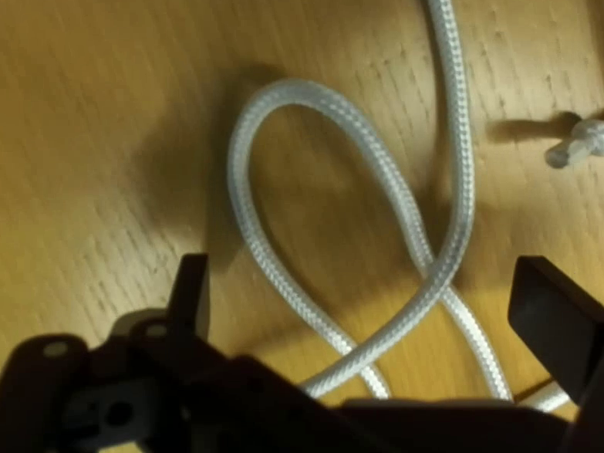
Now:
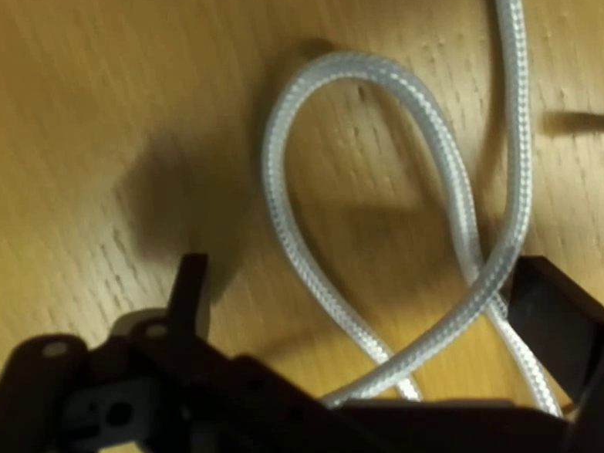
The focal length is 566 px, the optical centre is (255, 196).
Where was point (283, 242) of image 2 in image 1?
[250, 247]
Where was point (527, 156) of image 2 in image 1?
[468, 162]
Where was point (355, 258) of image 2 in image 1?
[318, 259]
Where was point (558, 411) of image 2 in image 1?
[510, 397]
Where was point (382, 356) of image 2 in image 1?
[347, 348]
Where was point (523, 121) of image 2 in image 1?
[464, 130]
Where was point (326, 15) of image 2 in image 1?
[278, 38]
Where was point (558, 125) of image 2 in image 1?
[500, 132]
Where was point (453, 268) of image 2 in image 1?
[407, 264]
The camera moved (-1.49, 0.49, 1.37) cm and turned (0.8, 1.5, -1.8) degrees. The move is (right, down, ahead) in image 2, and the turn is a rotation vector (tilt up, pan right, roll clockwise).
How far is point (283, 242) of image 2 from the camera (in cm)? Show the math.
Match in image 1: (250, 247)
Lens distortion: small
With the camera's turn undone = (250, 247) rotated by (-0.8, -1.5, 1.8) degrees = (233, 255)
Parallax in x = 233 - 283 = -50 px
Pixels from centre = 233 - 255 = -22 px
Depth = (focal length * move right - pixels from centre * move ahead) / parallax = (566 * (-1.49) - (-22) * 1.37) / (-50) = (-843.34 - (-30.14)) / (-50) = -813.2 / (-50) = 16.3 cm
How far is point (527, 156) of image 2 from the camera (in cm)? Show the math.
Match in image 1: (468, 162)
Lens distortion: small
With the camera's turn undone = (468, 162) rotated by (-0.8, -1.5, 1.8) degrees = (452, 177)
Parallax in x = 452 - 527 = -75 px
Pixels from centre = 452 - 255 = 197 px
Depth = (focal length * move right - pixels from centre * move ahead) / parallax = (566 * (-1.49) - 197 * 1.37) / (-75) = (-843.34 - 269.89) / (-75) = -1113.23 / (-75) = 14.8 cm
